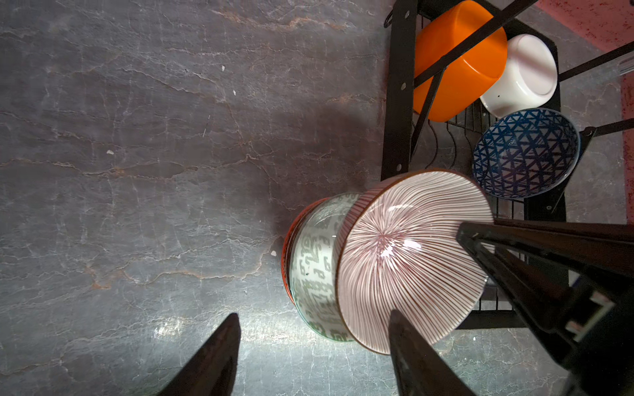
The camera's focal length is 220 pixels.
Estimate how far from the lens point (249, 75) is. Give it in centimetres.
26.8 centimetres
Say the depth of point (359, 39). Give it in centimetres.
32.4 centimetres
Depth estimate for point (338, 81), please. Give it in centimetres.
30.6 centimetres
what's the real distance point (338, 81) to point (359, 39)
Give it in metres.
0.076 metres
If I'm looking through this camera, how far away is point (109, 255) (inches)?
8.2 inches
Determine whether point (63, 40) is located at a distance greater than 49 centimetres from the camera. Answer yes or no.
No
